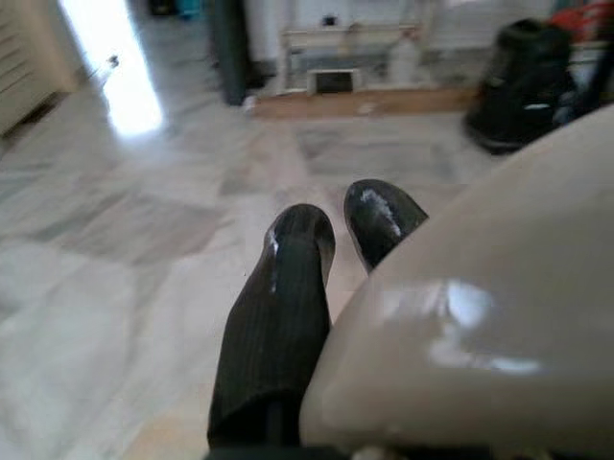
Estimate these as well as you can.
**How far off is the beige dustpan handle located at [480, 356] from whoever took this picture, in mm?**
Roughly 59mm

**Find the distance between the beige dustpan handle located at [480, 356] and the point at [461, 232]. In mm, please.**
Roughly 21mm

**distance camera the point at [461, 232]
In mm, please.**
Roughly 68mm

